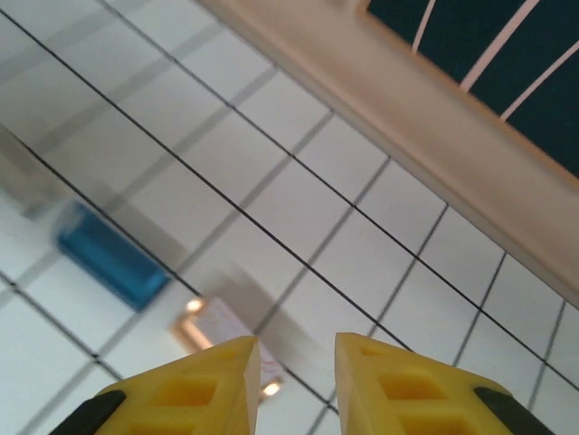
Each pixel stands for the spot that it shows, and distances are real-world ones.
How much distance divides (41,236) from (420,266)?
0.414 meters

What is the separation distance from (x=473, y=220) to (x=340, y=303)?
23.5 centimetres

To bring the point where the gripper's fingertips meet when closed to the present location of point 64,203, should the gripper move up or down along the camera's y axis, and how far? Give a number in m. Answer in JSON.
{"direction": "up", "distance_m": 0.053}

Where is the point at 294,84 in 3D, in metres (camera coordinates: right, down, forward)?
(0.007, -0.187, 0.490)

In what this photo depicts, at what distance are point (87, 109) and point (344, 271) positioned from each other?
346 millimetres

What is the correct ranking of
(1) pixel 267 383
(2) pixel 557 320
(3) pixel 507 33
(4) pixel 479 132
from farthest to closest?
(2) pixel 557 320, (4) pixel 479 132, (3) pixel 507 33, (1) pixel 267 383

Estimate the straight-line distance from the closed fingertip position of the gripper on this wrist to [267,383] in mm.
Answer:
248

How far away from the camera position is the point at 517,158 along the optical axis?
16.61 inches

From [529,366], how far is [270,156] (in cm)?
40.2

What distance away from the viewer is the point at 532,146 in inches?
15.79

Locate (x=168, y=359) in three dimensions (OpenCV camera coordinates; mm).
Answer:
(-113, 129, 334)

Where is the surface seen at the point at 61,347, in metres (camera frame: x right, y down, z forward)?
(-0.204, 0.113, 0.316)

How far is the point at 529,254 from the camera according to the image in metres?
0.493

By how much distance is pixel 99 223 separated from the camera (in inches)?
12.64

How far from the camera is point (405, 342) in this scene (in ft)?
1.304

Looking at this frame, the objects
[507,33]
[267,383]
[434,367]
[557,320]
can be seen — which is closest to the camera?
[434,367]

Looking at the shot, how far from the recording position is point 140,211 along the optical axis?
377 millimetres

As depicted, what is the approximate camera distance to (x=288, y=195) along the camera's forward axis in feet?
1.399

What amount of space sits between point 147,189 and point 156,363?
7.03 inches

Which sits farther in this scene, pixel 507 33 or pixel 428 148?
pixel 428 148

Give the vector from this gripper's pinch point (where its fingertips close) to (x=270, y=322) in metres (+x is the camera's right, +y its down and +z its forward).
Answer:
(-0.021, 0.070, 0.276)

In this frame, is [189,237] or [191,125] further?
[191,125]

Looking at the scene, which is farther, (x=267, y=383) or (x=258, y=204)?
(x=258, y=204)

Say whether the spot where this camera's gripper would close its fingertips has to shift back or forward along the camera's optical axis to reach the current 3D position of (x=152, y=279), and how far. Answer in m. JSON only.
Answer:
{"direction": "forward", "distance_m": 0.224}

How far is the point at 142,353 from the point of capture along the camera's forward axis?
12.99 inches

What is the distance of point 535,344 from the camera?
1.430ft

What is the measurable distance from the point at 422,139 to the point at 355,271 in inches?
8.34
